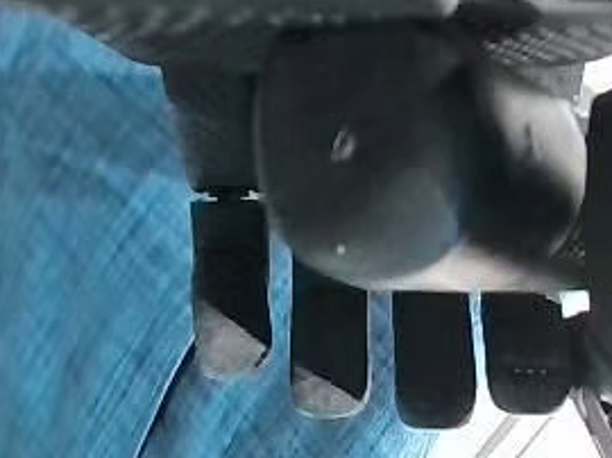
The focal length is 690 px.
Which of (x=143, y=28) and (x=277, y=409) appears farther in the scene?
(x=277, y=409)

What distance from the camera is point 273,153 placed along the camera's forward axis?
8.0 cm

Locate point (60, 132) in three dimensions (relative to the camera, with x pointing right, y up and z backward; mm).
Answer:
(-120, 46, -368)

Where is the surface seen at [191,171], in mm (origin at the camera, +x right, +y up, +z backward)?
(-20, 10, -131)

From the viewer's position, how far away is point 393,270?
0.247 ft

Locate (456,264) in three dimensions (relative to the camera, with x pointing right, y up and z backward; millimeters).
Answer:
(17, -4, -75)

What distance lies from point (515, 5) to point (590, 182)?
0.020m

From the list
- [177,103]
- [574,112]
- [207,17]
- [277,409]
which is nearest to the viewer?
[207,17]

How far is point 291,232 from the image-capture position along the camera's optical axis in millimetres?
78

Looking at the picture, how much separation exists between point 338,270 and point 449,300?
60 mm

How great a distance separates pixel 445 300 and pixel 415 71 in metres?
0.069

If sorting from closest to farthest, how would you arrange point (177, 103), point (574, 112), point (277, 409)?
point (574, 112), point (177, 103), point (277, 409)

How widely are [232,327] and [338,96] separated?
0.228 ft

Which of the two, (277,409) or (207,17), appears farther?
(277,409)

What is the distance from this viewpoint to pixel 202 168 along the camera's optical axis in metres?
0.129

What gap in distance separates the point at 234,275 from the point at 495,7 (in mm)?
78

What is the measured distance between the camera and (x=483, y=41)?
0.076 m

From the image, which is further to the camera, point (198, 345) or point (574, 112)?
point (198, 345)

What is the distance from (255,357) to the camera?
134 mm

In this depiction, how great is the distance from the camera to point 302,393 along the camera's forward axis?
129 mm

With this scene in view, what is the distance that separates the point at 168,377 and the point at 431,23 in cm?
23.5

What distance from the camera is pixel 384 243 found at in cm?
7.2

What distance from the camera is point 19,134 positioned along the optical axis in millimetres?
396
